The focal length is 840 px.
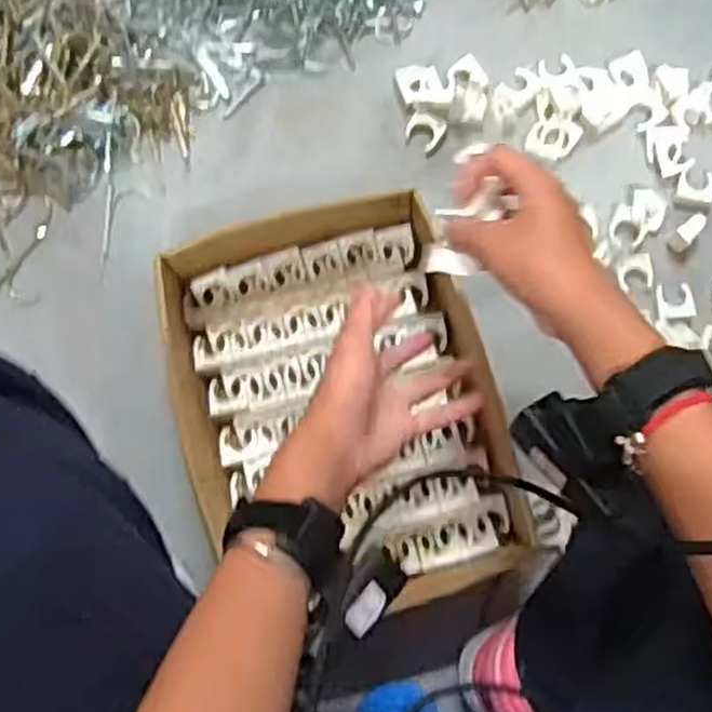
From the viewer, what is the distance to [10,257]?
0.77 metres

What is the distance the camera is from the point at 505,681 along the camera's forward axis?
616mm

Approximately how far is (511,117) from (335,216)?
0.704ft

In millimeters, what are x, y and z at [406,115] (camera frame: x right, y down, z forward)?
(49, -230, 768)

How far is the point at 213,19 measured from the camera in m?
0.78

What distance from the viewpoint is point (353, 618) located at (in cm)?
46.8

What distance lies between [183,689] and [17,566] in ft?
0.42

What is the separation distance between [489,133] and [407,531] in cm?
36.7

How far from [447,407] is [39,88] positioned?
1.537ft

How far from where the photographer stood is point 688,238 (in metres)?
0.72

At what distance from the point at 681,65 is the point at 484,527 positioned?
0.47 meters

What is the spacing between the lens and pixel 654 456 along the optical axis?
39.7 cm

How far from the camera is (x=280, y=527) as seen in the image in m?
0.45

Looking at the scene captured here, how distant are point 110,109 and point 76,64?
0.05 meters

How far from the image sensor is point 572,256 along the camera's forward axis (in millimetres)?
439

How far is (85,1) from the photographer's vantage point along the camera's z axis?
2.536 feet

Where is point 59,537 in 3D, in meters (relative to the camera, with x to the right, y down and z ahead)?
(-0.159, 0.095, 0.474)

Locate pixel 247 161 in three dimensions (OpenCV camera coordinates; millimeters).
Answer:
(-101, -186, 778)
